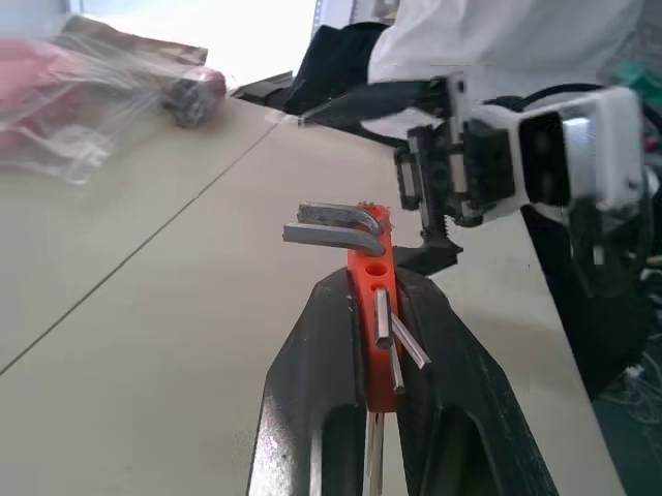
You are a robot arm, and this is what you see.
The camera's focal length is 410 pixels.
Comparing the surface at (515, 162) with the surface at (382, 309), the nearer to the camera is the surface at (382, 309).
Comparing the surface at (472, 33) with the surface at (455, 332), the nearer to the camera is the surface at (455, 332).
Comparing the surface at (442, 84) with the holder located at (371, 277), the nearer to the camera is the holder located at (371, 277).
